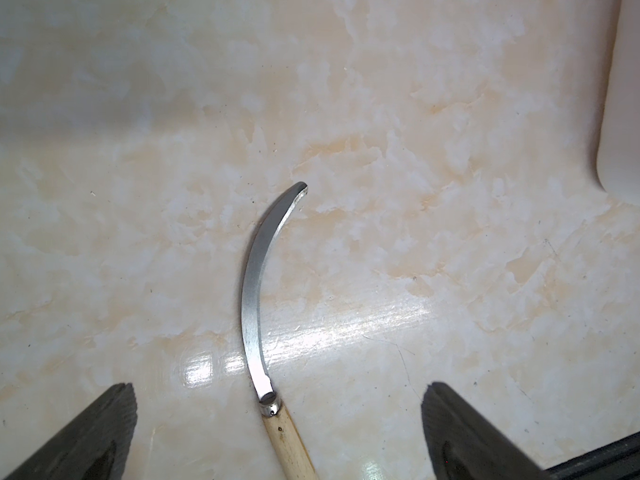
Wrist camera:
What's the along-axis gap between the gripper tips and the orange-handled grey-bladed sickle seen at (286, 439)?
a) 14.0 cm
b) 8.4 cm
b
